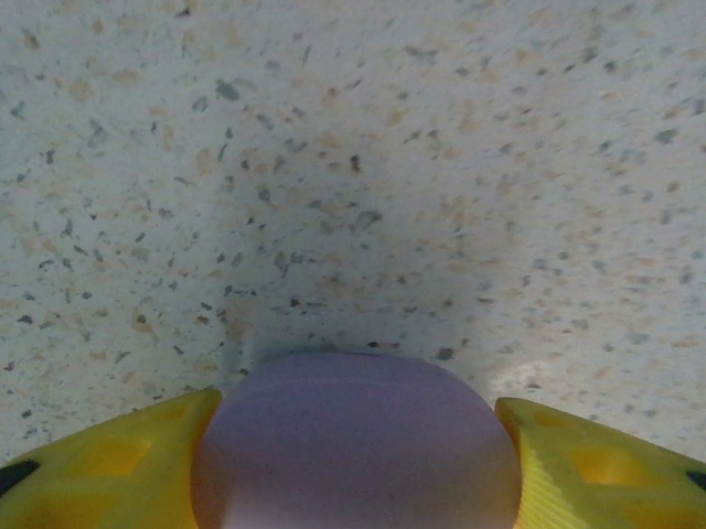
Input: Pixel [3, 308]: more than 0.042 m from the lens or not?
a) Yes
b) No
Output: a
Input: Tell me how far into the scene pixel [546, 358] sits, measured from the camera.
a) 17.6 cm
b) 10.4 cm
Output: b
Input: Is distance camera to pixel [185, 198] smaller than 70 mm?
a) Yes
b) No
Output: b
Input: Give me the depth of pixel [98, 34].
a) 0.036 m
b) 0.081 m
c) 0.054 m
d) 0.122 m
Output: b
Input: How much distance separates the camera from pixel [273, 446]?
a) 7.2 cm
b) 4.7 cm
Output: a
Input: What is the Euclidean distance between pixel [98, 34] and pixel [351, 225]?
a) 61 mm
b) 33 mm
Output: a
